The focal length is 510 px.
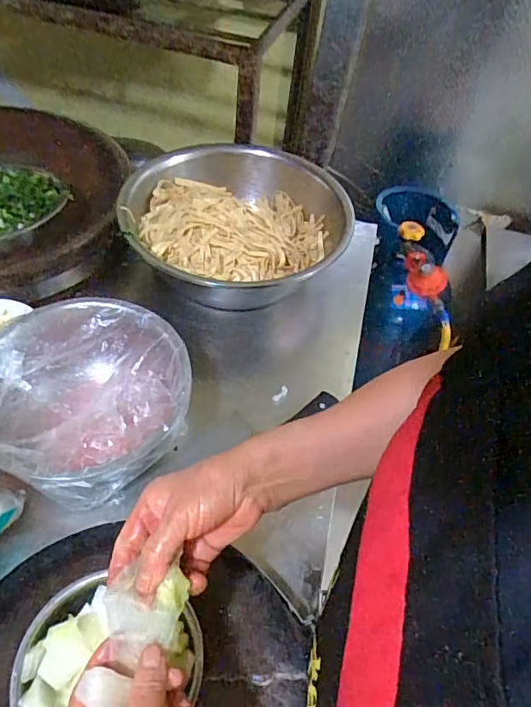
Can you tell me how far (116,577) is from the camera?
0.36 m

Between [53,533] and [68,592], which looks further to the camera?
[53,533]

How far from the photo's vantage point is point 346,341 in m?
0.77

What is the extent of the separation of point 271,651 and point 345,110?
4.010 ft

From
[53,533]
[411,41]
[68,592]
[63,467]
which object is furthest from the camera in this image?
[411,41]

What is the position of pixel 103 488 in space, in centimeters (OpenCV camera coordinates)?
(-17.7, 14.9, 55.1)

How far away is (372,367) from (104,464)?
2.977 feet

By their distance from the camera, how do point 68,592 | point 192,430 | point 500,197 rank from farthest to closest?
point 500,197, point 192,430, point 68,592

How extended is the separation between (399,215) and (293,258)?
538mm

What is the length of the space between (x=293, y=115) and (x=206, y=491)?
3.786ft

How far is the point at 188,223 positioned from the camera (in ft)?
2.50

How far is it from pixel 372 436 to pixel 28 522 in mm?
398

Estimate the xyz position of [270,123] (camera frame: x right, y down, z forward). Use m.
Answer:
(0.014, -0.626, 1.404)

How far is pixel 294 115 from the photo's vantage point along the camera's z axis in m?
1.28

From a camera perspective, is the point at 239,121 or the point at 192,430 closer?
the point at 192,430

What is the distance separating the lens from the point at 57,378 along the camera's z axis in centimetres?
59.2

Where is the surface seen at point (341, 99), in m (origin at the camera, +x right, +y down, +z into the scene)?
(0.183, -0.615, 1.251)

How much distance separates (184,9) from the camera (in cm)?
103.8

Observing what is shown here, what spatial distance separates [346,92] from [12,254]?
0.90 meters

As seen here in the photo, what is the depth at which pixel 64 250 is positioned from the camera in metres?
0.72

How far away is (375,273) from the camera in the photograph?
1216mm

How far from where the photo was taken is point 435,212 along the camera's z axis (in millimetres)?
1235

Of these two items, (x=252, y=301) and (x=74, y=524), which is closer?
(x=74, y=524)
